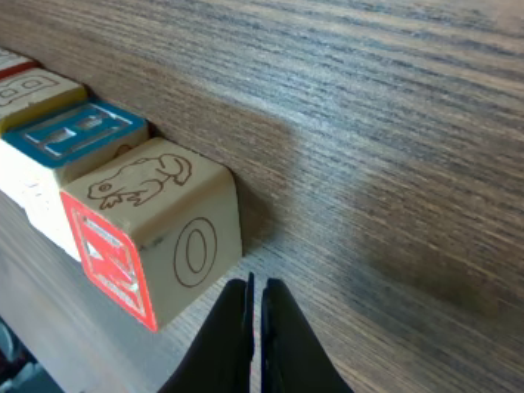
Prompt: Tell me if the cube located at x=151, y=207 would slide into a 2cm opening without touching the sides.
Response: no

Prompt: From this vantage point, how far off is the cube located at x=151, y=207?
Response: approximately 10.5cm

